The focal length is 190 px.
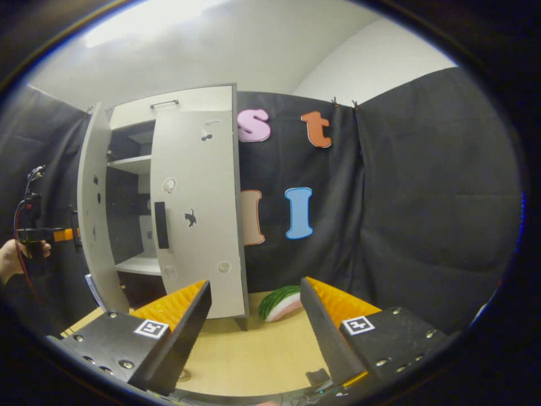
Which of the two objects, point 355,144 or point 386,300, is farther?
point 355,144

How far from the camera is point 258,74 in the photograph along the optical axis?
1821mm

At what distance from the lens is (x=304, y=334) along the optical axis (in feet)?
1.866

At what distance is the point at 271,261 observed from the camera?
96.0 centimetres

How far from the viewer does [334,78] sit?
1.310 meters

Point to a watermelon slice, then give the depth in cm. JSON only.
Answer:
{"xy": [279, 302], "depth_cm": 68.8}

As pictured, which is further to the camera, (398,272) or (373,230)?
(373,230)

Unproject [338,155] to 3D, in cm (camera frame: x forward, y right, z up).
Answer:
(103.9, 43.3, 33.2)

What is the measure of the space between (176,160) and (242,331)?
0.814m

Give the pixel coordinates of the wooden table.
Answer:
(252, 355)

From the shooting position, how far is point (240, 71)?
1717mm

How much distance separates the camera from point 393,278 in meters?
0.754

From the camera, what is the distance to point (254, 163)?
918 millimetres

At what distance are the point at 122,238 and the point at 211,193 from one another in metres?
0.486

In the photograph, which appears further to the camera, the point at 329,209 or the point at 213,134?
the point at 329,209

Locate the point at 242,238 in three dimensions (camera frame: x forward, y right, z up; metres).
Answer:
(0.545, -0.086, -0.126)

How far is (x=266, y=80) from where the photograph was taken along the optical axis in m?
1.981

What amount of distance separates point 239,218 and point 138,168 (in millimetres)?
536

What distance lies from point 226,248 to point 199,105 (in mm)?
583
